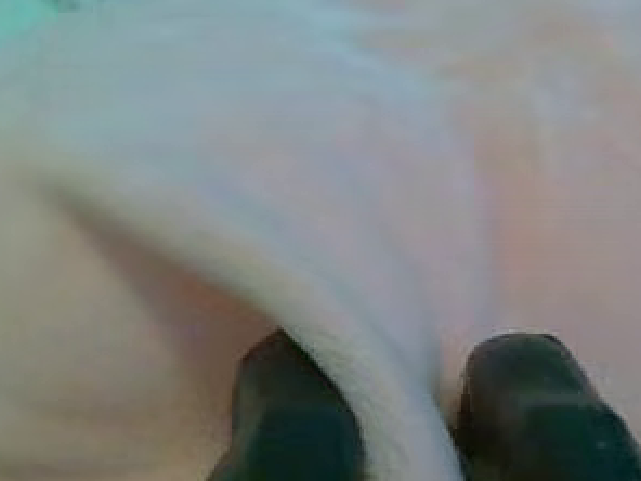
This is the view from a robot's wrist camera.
**Depth check: which is nearer the camera, the point at 388,245 or the point at 637,87?**
The point at 388,245.

**How far back from the lens is the point at 540,215 in centimetres? Round it.**
About 13 centimeters.

**Given the point at 347,76 and the point at 27,477, return the one closer to the camera.**
The point at 27,477.

**Would the point at 440,172 be more than 20 centimeters from the camera in this shot? Return a boolean.**
False

**What depth does the camera see the point at 416,152 at in centimetres? Round it.**
About 13 centimeters.

**I'd like to know the distance between the point at 440,172 and the point at 347,76. Measure in centimetres. Round it.**
About 3 centimeters.

**If I drew a straight line from the point at 388,245 to the point at 540,215, how long would it be in centimetres? Round it.**
About 3 centimeters.

